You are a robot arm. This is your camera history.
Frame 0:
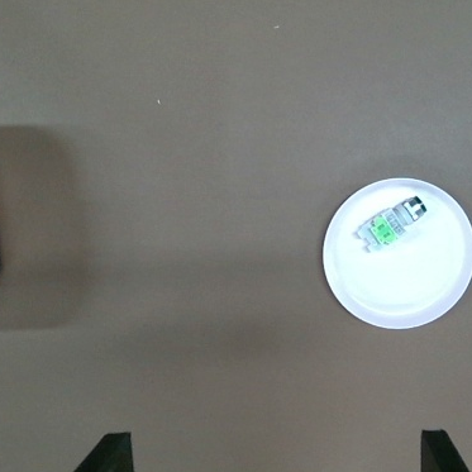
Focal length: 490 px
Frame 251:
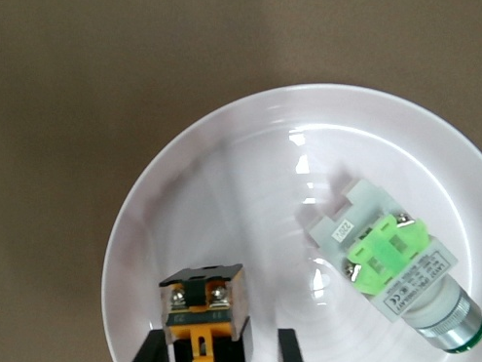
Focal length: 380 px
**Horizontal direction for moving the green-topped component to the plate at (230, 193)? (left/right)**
Left

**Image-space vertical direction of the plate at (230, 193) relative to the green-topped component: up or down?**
Up

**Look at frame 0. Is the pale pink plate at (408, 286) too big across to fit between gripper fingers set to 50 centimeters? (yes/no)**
No

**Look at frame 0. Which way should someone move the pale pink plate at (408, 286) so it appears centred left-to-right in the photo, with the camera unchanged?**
Left

